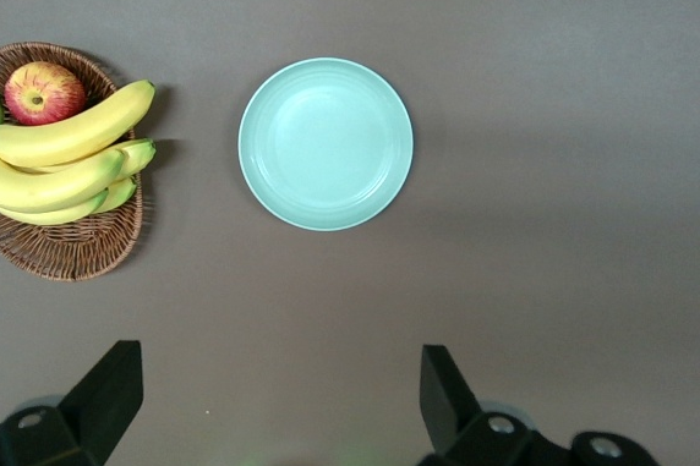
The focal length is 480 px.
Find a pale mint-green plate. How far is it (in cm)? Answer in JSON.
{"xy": [326, 141], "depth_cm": 56.2}
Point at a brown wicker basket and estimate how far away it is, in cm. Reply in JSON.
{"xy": [83, 248], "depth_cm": 59.1}
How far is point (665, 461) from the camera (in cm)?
65.5
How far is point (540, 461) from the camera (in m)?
0.099
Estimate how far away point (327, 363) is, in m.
0.636
